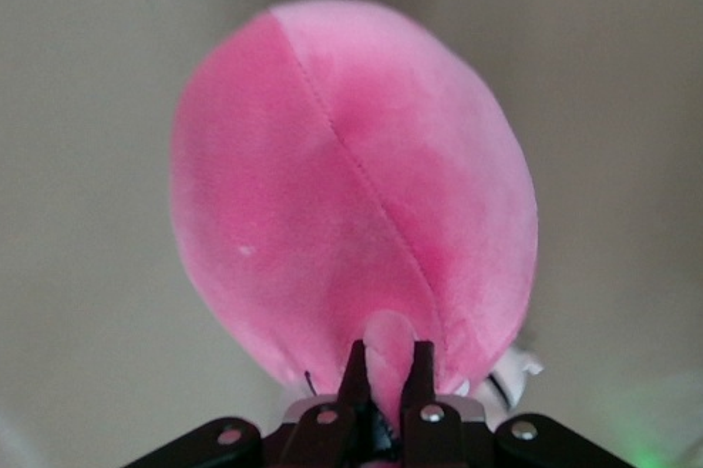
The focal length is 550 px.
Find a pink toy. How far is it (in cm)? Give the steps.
Pixel: (355, 202)
Edges: (223, 42), (487, 372)
Apparent span = √((487 - 223)² + (372 - 42)²) = 423 px
Physical span ≈ 13.0 cm
Distance = focal length · physical span / apparent span = 550 · 13.0 / 423 = 16.9 cm
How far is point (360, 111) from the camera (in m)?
0.170
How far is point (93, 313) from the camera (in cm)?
46.6
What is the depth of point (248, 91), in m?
0.168
